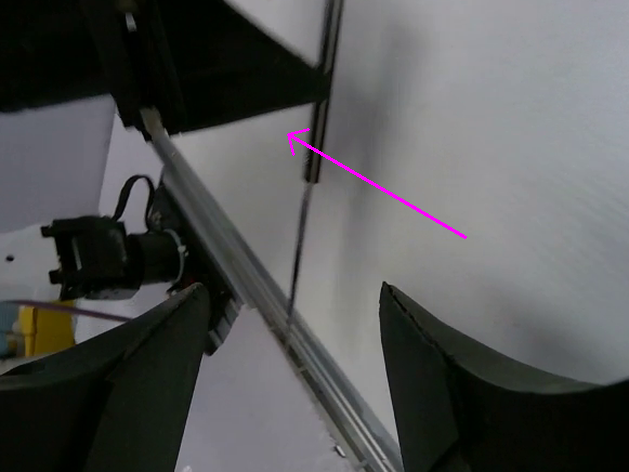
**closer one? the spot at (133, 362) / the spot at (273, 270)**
the spot at (133, 362)

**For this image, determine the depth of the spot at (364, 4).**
303mm

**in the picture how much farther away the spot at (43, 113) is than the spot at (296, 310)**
236mm

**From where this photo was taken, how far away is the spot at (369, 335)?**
319mm

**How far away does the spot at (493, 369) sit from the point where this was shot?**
76mm

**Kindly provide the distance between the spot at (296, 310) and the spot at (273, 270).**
46mm

